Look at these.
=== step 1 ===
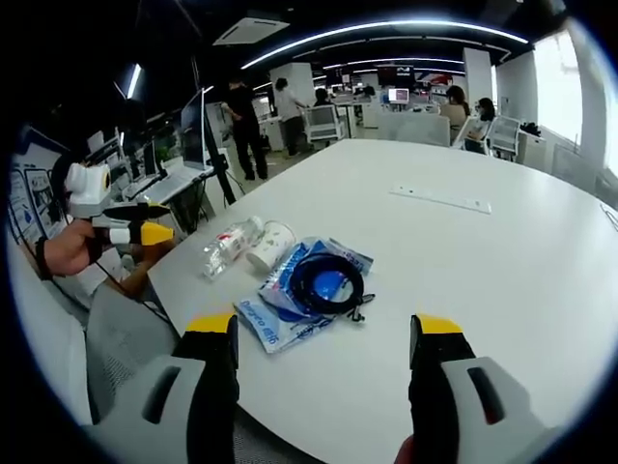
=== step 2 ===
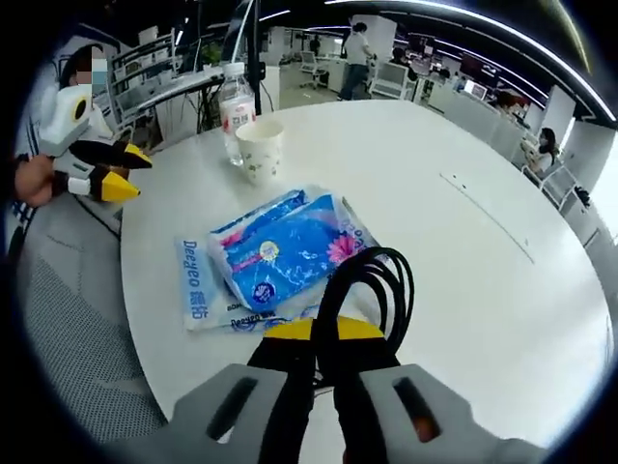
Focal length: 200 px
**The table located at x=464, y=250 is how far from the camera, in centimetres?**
About 24.1 centimetres

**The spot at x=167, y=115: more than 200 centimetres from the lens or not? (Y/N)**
N

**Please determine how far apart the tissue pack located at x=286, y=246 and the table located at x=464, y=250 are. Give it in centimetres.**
About 25.0 centimetres

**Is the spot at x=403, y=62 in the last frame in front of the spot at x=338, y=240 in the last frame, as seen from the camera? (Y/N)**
N

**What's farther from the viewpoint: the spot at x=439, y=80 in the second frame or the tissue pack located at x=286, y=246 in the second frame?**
The spot at x=439, y=80 in the second frame

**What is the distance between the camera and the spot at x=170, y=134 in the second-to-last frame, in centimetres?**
About 338.7 centimetres

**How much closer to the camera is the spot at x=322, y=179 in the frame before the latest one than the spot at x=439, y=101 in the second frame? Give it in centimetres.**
297.7 centimetres

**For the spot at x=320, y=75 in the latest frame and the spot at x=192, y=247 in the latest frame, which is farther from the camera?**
The spot at x=320, y=75 in the latest frame

